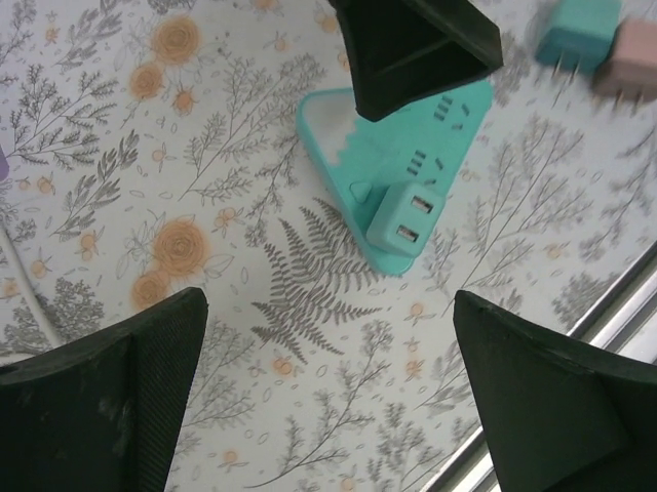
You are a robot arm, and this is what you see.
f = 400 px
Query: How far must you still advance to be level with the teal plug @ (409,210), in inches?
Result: 3.0 in
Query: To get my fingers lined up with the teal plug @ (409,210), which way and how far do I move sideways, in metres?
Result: Right: 0.044 m
